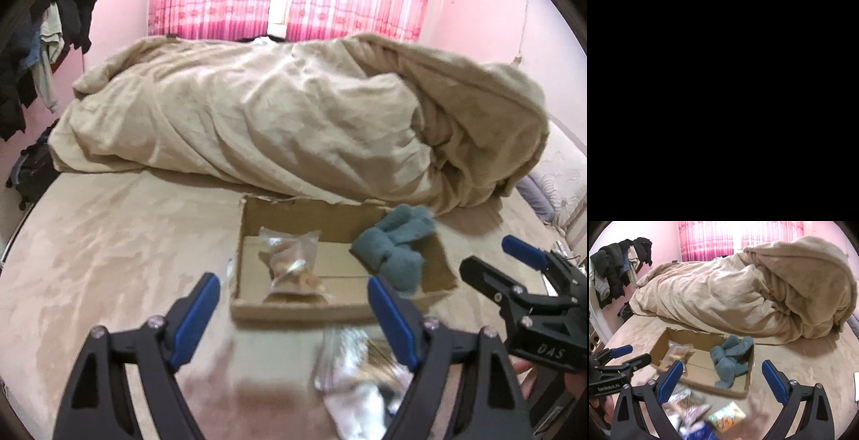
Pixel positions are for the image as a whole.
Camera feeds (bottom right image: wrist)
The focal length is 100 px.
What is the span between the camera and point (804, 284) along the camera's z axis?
17.1cm

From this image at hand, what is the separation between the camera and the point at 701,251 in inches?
77.89

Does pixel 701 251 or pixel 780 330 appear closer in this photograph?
pixel 780 330

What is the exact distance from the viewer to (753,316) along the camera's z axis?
285 mm

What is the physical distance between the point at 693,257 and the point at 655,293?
247.7cm

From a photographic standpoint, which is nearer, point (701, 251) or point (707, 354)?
point (707, 354)

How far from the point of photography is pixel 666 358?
0.27 m

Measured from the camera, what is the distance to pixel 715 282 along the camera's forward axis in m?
0.30

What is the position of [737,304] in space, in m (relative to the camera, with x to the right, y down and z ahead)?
(0.039, -0.072, 0.272)

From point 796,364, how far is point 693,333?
323 millimetres

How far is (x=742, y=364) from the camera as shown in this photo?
0.758ft

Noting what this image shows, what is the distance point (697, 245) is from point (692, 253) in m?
0.26

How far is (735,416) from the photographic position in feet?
0.49

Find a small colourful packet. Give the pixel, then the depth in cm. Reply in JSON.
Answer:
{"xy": [727, 419], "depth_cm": 14.6}

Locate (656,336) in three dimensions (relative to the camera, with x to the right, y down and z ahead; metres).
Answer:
(-0.265, 0.021, 0.357)

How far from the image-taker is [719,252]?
77.44 inches

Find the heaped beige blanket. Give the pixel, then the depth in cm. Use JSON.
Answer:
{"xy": [740, 292], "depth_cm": 26.1}

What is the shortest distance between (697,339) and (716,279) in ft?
0.66

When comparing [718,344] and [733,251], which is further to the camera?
[733,251]
